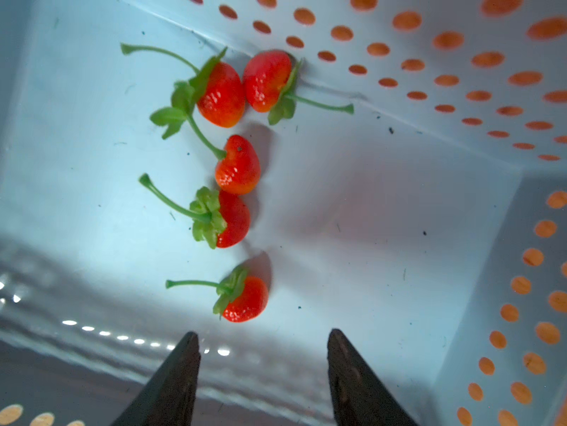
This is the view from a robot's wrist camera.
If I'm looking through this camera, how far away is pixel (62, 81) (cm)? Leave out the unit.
10.8

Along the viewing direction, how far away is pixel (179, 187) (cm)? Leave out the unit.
12.3

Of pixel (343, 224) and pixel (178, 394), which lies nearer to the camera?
pixel (178, 394)

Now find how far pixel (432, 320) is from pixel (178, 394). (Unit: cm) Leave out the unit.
14.8

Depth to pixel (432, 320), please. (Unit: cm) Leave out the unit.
15.4

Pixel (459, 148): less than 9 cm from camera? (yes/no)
No.

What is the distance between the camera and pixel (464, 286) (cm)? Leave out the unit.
15.3

